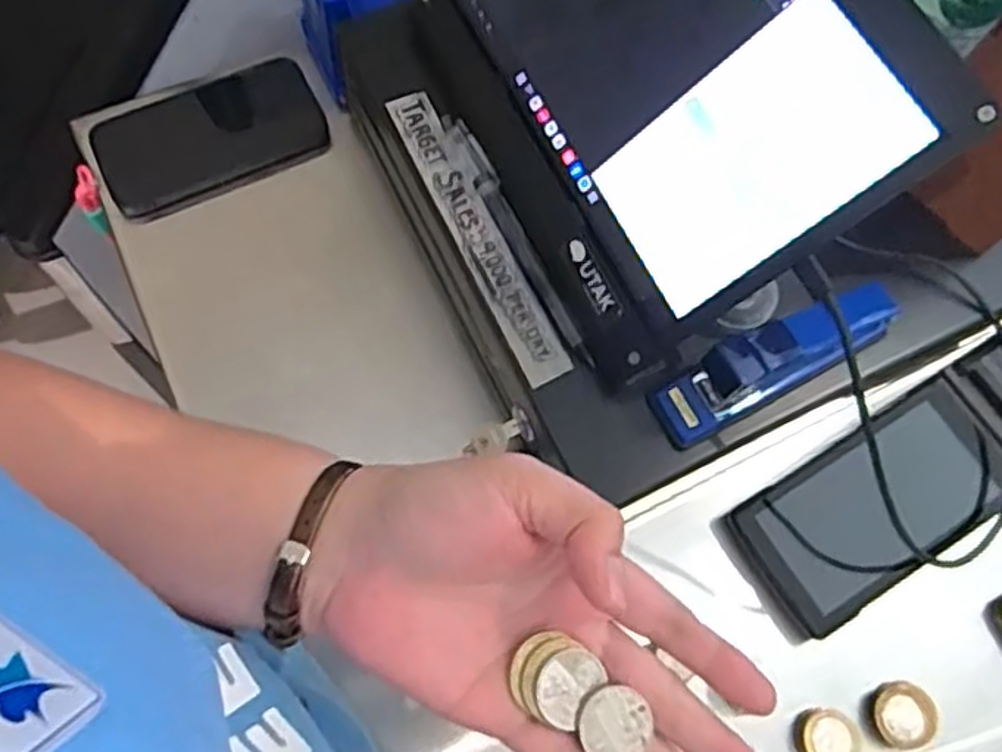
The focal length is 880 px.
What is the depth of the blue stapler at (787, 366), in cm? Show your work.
Edge pixels: (660, 424), (889, 294)
Physical size ≈ 13.1 cm
Size in the image = √((889 - 660)² + (424 - 294)²) = 263 px
Depth = focal length × physical size / size in the image = 880 × 13.1 / 263 = 43.8 cm
